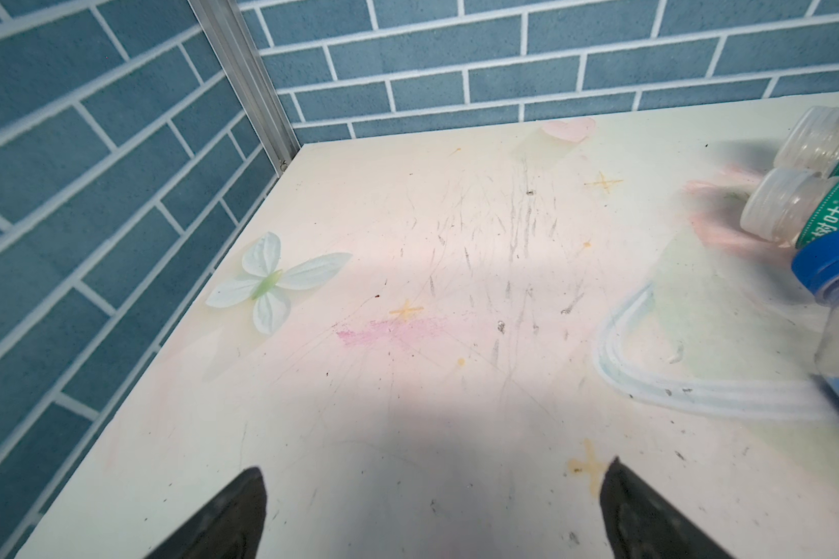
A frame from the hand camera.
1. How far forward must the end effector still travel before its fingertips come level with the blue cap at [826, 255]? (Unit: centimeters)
9 cm forward.
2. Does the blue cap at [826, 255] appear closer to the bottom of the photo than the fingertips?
No.
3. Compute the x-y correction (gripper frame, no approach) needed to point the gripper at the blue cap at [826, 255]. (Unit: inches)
Move the gripper 8 in right and 1 in up.
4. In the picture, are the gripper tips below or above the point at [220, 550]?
The gripper tips appear above the point at [220, 550] in the picture.
